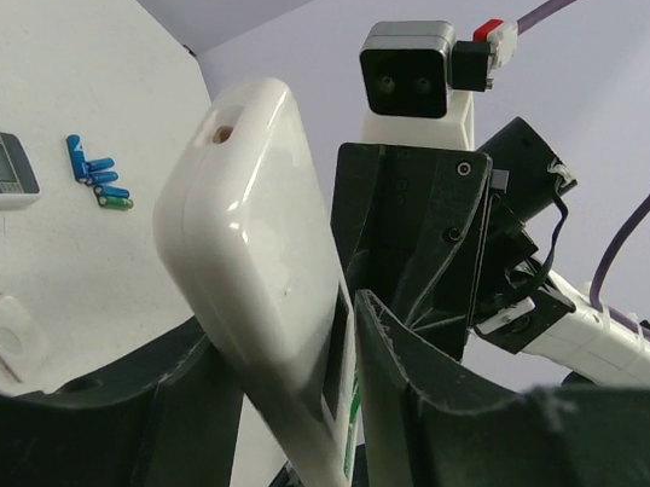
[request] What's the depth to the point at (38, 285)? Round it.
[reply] 32 cm or so.
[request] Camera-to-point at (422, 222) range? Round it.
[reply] Its depth is about 23 cm.
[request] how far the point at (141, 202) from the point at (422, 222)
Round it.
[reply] About 37 cm apart.
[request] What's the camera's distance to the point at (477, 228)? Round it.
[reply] I'd estimate 22 cm.
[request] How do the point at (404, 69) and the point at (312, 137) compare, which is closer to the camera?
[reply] Closer: the point at (404, 69)
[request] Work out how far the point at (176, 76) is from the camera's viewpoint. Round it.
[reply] Somewhere near 76 cm.
